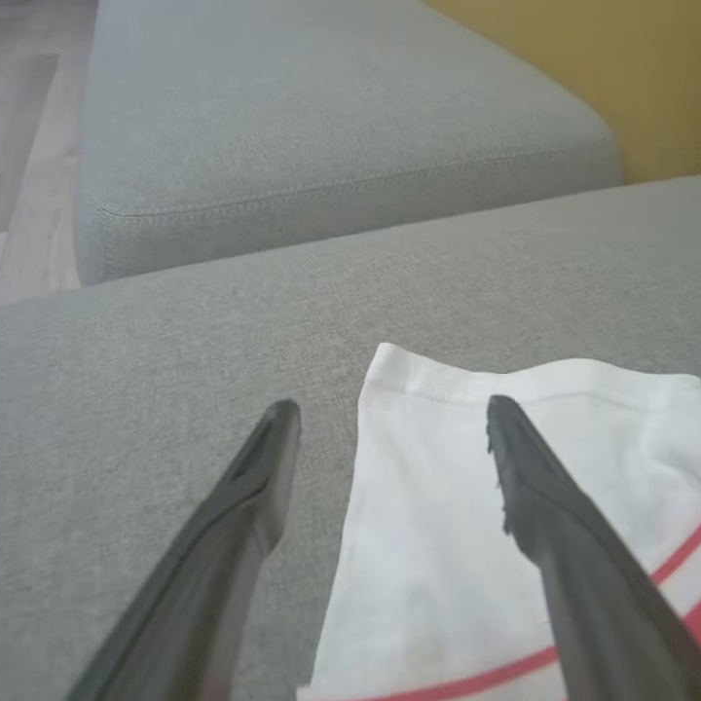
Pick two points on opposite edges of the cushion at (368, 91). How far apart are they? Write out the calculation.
Physical size ≈ 51.2 cm
Opposite edges: (82, 145), (524, 62)
Apparent size = √((524 - 82)² + (145 - 62)²) = 450 px
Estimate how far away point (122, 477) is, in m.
0.173
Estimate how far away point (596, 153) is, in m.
0.501
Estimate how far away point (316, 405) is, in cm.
19.4
